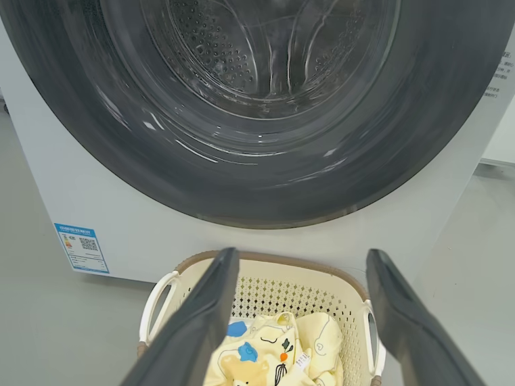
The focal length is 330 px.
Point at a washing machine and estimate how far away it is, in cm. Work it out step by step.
Pixel: (257, 111)
Edge pixels: (15, 127), (495, 127)
Apparent size = 495 - 15 = 480 px
Actual size ≈ 58.4 cm
Depth = focal length × actual size / apparent size = 330 × 58.4 / 480 = 40.1 cm
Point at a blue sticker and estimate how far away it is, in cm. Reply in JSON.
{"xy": [76, 236], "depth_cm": 52.4}
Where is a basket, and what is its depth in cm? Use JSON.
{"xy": [302, 287], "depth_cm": 54.2}
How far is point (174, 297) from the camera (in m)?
0.460
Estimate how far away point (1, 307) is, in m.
0.532
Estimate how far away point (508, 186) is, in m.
1.156
